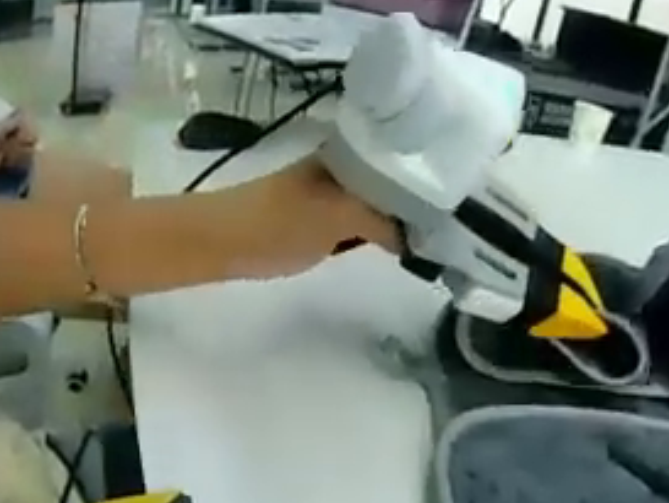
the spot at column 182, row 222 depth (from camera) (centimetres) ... 25.9
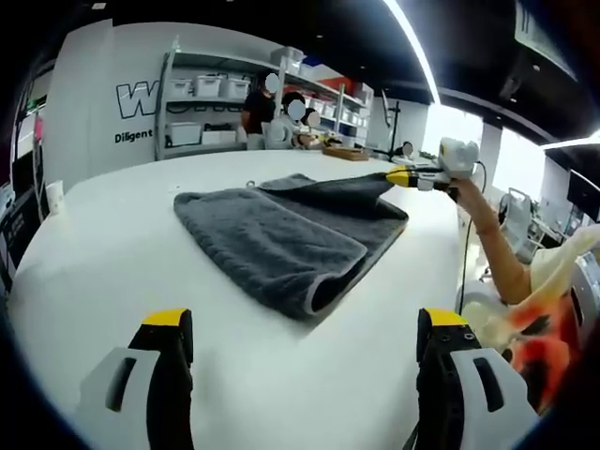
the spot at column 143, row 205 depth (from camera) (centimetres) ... 31.8
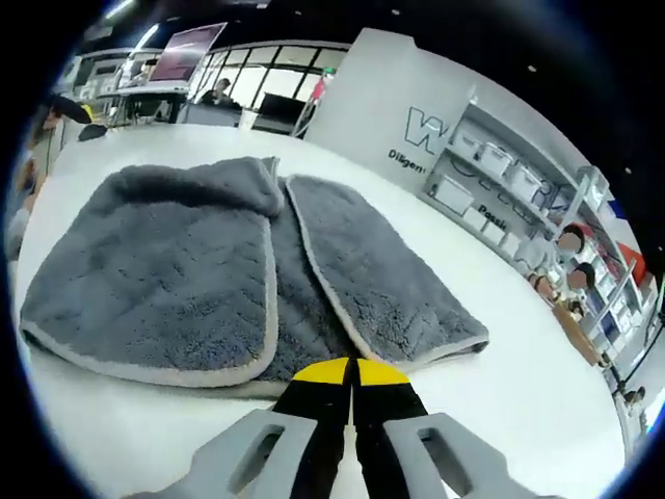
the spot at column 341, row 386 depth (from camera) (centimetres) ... 7.9
